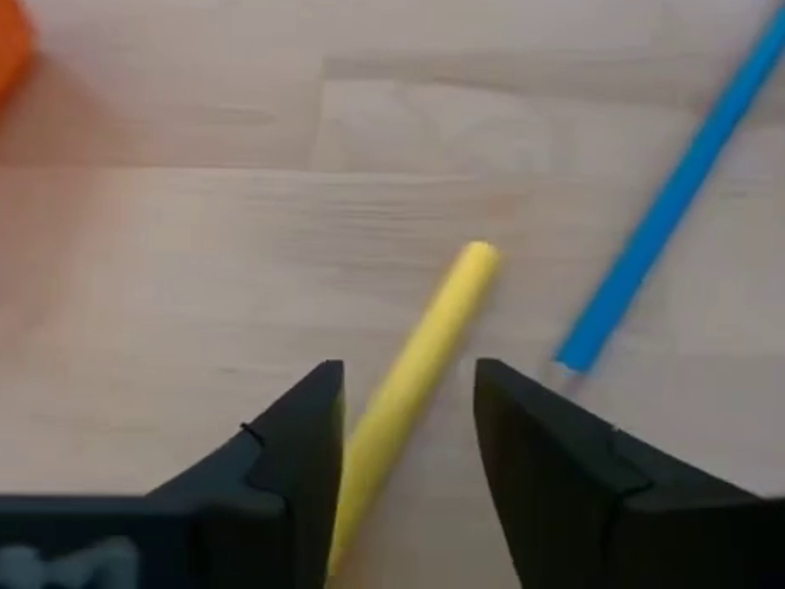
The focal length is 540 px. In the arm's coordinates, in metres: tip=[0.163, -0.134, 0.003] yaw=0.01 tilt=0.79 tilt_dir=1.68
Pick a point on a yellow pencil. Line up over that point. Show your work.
Yellow pencil: at (416, 368)
Where the gripper would land: (409, 399)
Gap right in the image ≈ 0.002 m
Gap up in the image ≈ 0.007 m
Image right, in the arm's axes = (cos(yaw), sin(yaw)) = (cos(0.01), sin(0.01)) = (1.000, 0.010)
Image up, in the arm's axes = (-sin(yaw), cos(yaw)) = (-0.010, 1.000)
Move = gap right × image right + gap up × image up = 0.002 × (1.000, 0.010) + 0.007 × (-0.010, 1.000) = (0.002, 0.007) m
New position = tip + move = (0.163, -0.134) + (0.002, 0.007) = (0.165, -0.127) m
Length of the move = √(0.002² + 0.007²) = 0.007 m
Lined up before the move (within 0.02 m)? 0.007 < 0.02, so yes
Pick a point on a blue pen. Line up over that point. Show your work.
Blue pen: at (691, 172)
Where the gripper would land: (409, 399)
Gap right in the image ≈ 0.080 m
Gap up in the image ≈ 0.060 m
Image right, in the arm's axes = (cos(yaw), sin(yaw)) = (cos(0.01), sin(0.01)) = (1.000, 0.010)
Image up, in the arm's axes = (-sin(yaw), cos(yaw)) = (-0.010, 1.000)
Move = gap right × image right + gap up × image up = 0.080 × (1.000, 0.010) + 0.060 × (-0.010, 1.000) = (0.079, 0.061) m
New position = tip + move = (0.163, -0.134) + (0.079, 0.061) = (0.242, -0.073) m
Length of the move = √(0.079² + 0.061²) = 0.100 m
Lined up before the move (within 0.02 m)? 0.100 ≥ 0.02, so no
